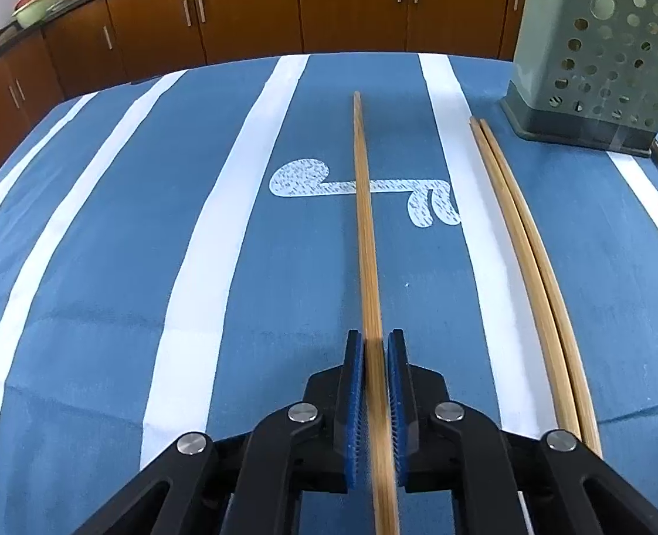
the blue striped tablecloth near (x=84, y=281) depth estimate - 0.165 meters
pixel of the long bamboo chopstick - (x=369, y=281)
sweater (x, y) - Not in frame
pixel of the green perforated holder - (x=606, y=64)
